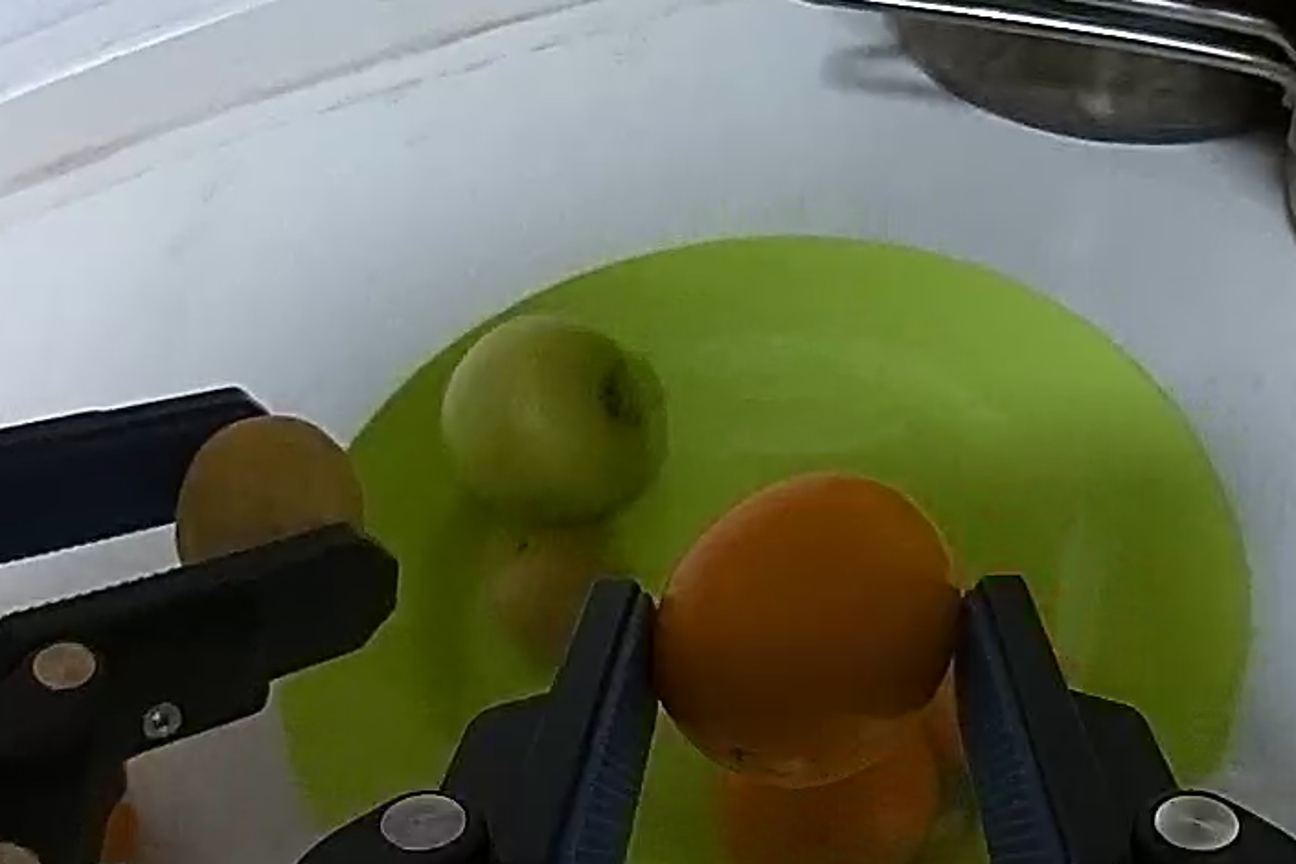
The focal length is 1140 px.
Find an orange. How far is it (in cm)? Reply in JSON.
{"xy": [813, 611], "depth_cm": 11.1}
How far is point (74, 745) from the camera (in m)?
0.09
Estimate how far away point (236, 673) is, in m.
0.11
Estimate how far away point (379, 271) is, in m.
0.36
